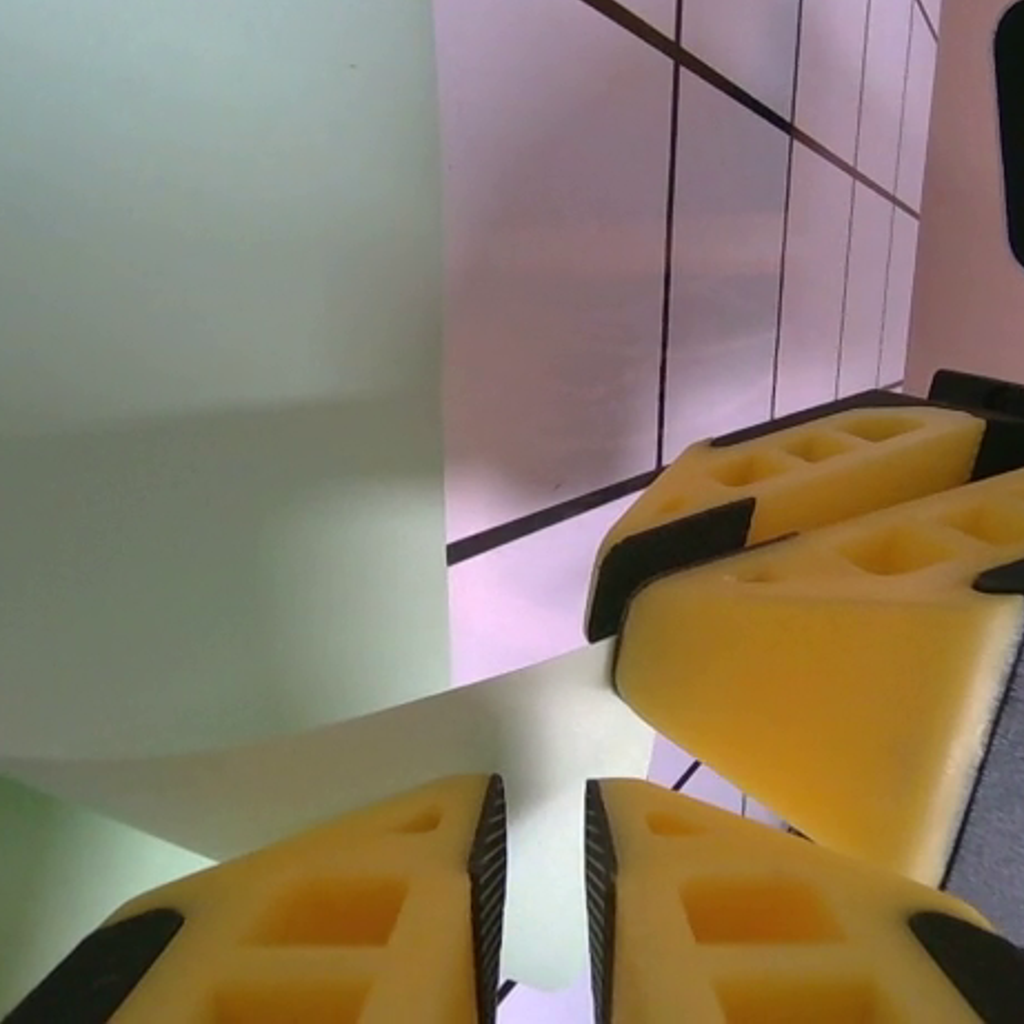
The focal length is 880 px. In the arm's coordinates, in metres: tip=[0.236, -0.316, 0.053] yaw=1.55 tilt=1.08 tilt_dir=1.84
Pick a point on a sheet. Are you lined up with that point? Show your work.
Sheet: pixel (118, 358)
Where the gripper would land if lowered straight down: (258, 726)
Error right in the picture ~ -0.015 m
Error up in the picture ~ 0.049 m
Picture right, in the arm's axes = (cos(yaw), sin(yaw)) = (cos(1.55), sin(1.55)) = (0.021, 1.000)
Picture up, in the arm's axes = (-sin(yaw), cos(yaw)) = (-1.000, 0.021)
Move = error right * picture right + error up * picture up = -0.015 * (0.021, 1.000) + 0.049 * (-1.000, 0.021) = (-0.049, -0.014) m
Target = tip + move = (0.236, -0.316) + (-0.049, -0.014) = (0.187, -0.330) m
Length of the move = sqrt((-0.049)**2 + (-0.014)**2) = 0.051 m
Lined up (within 0.02 m)? 0.051 >= 0.02, so no
